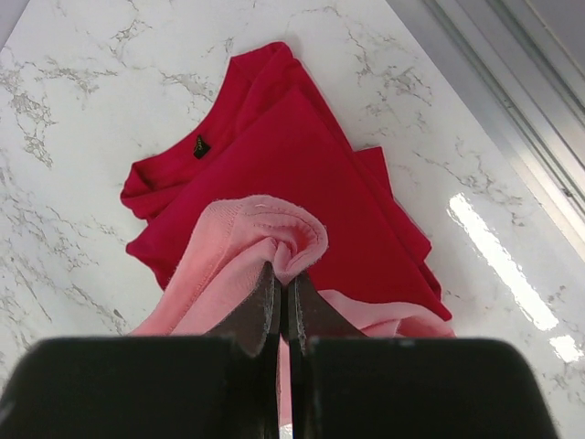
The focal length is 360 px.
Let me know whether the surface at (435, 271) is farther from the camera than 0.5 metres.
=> no
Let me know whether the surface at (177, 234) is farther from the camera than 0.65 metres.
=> no
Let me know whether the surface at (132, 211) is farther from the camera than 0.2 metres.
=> yes
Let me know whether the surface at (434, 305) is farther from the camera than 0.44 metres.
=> no
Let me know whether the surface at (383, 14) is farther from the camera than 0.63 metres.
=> no
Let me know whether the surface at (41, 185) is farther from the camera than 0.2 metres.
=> yes
